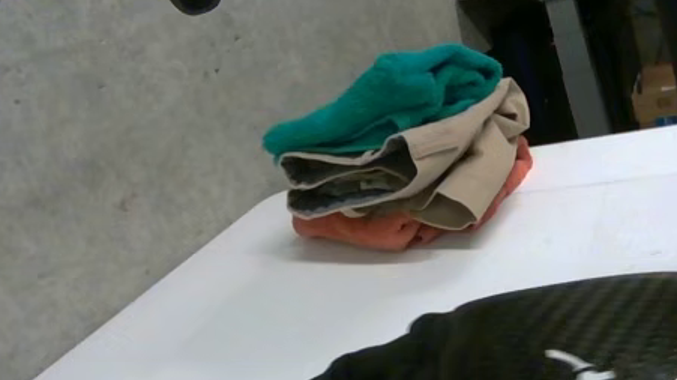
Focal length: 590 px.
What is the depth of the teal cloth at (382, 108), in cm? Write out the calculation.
Real size ~ 6.0 cm
Edge pixels: (367, 71), (394, 135)
Size in pixels = sqrt((394 - 367)**2 + (135 - 71)**2) = 69 px
Depth = focal length * real size / size in pixels = 590 * 6.0 / 69 = 51.3 cm
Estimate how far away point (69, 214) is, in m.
0.656
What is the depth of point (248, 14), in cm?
95.9
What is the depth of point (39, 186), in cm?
63.3
